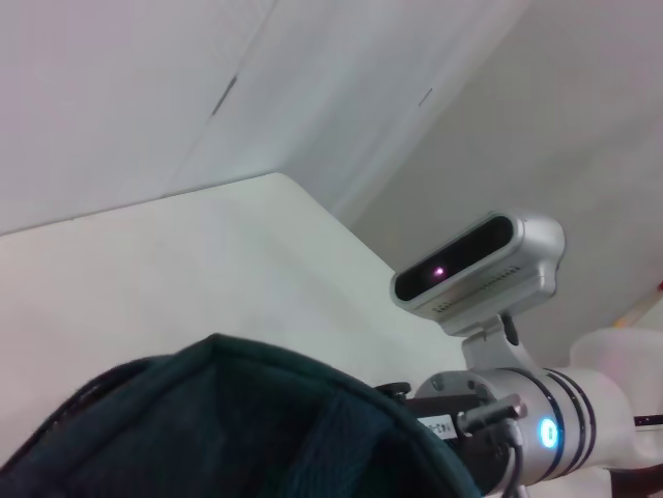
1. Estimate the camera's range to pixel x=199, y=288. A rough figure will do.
566 millimetres
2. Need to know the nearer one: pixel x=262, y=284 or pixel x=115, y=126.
Pixel x=115, y=126
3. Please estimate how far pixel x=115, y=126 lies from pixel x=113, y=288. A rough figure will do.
127 millimetres
